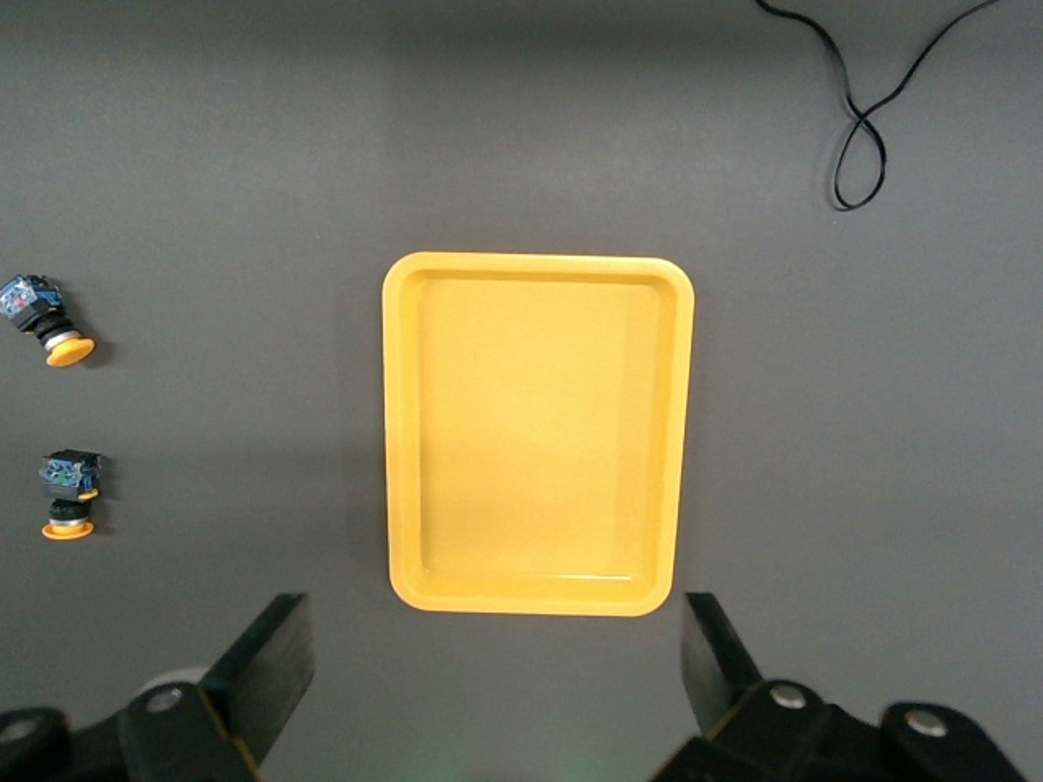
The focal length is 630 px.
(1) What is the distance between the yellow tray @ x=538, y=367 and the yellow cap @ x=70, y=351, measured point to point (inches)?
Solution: About 16.5 in, straight-line.
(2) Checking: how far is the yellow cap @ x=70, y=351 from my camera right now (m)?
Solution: Its depth is about 0.559 m.
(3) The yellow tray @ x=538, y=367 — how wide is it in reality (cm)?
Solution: It's about 26.6 cm across.
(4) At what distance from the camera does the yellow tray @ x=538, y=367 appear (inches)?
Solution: The yellow tray @ x=538, y=367 sits about 22.7 in away.
